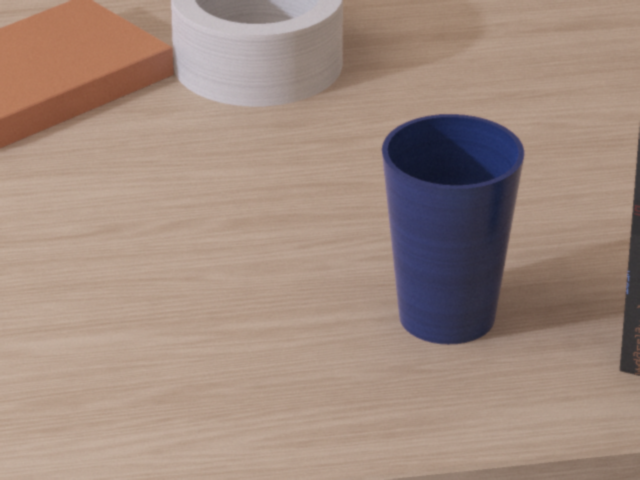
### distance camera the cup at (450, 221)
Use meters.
around 1.30 m

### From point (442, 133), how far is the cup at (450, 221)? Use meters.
around 0.07 m

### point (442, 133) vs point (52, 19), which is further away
point (52, 19)

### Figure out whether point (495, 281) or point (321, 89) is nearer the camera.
point (495, 281)

